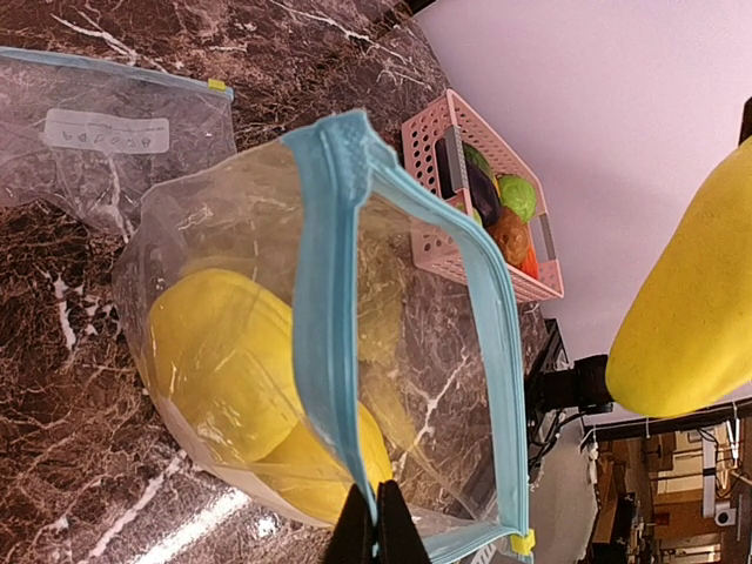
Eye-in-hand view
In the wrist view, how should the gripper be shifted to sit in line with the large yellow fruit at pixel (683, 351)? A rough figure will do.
9 centimetres right, 3 centimetres up
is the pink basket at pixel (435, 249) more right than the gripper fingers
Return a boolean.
True
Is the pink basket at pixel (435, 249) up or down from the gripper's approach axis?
Down
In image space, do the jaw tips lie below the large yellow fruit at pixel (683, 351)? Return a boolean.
True
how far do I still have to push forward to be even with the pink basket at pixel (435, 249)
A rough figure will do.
About 34 centimetres
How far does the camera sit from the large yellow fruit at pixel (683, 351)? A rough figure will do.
About 9 centimetres
